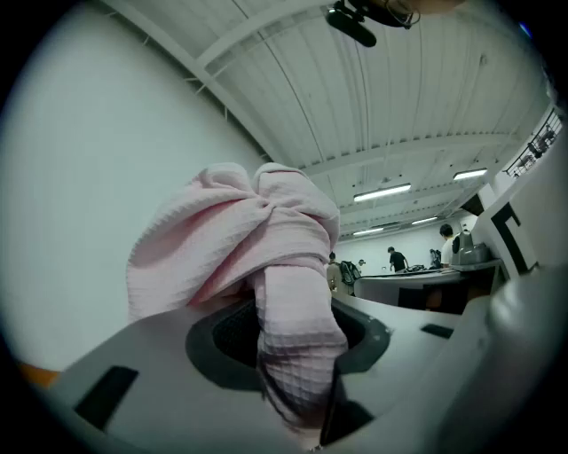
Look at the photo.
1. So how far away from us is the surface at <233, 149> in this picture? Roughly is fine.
1.04 m
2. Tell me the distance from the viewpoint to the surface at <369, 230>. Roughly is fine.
3.57 m
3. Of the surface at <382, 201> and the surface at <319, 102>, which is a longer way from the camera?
the surface at <382, 201>
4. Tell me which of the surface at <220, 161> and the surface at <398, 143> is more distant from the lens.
the surface at <398, 143>
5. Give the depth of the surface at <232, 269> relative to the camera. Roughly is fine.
0.08 m
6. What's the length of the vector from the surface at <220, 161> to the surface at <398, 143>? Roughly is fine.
2.14 m
